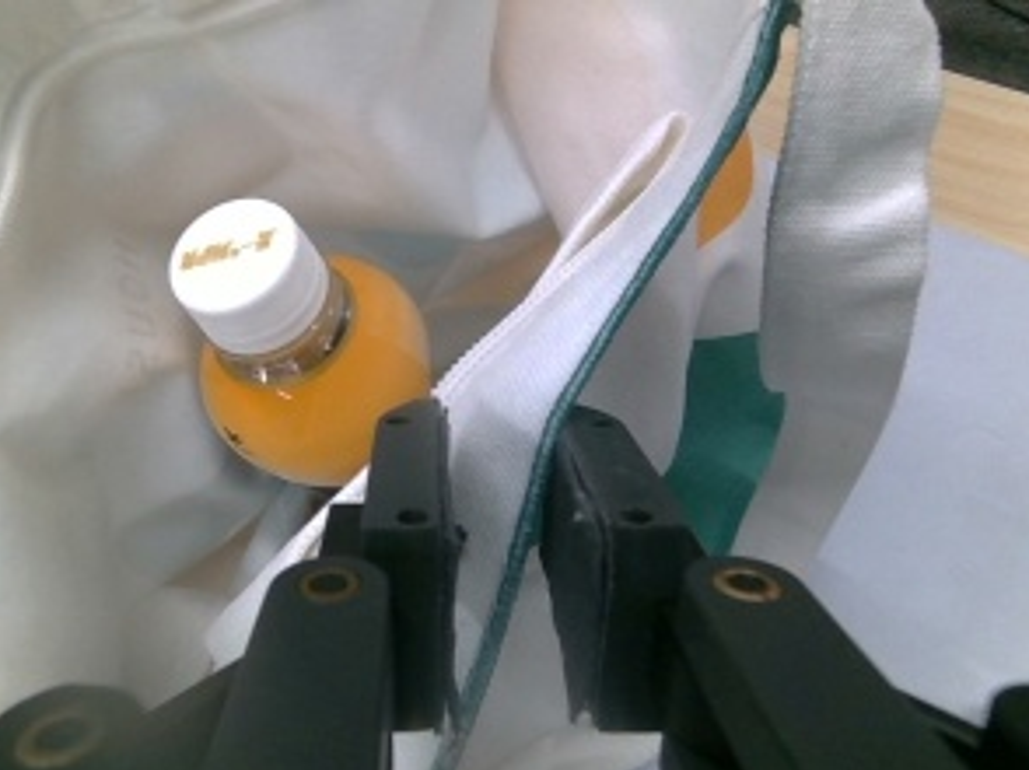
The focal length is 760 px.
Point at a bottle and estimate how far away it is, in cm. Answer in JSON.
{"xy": [292, 351], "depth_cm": 16.8}
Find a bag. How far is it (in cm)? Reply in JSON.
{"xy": [5, 526], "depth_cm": 17.8}
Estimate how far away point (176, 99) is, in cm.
16.5
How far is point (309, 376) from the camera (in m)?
0.17
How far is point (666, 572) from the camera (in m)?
0.08
